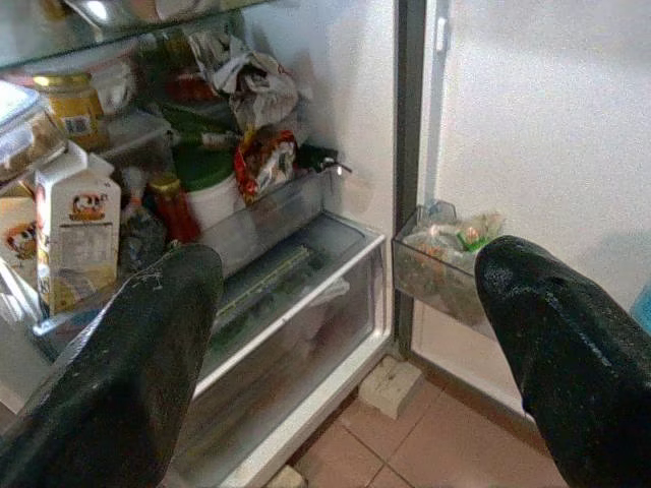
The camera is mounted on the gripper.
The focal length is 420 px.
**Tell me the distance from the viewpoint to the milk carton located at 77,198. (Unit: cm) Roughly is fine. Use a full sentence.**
Looking through the camera, the milk carton located at 77,198 is about 46 cm away.

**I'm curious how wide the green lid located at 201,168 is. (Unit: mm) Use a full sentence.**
Edge to edge, the green lid located at 201,168 spans 78 mm.

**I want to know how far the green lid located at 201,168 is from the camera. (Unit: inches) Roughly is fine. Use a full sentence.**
In camera coordinates, the green lid located at 201,168 has a depth of 23 in.

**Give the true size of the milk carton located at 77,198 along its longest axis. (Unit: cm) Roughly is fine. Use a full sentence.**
In real life, the milk carton located at 77,198 is about 18 cm long.

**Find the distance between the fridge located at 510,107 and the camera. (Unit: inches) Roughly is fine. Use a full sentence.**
From where the picture was taken, the fridge located at 510,107 is about 18 in away.

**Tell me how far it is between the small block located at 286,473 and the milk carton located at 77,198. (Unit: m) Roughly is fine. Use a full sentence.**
The estimated distance from the milk carton located at 77,198 to the small block located at 286,473 is 0.60 m.

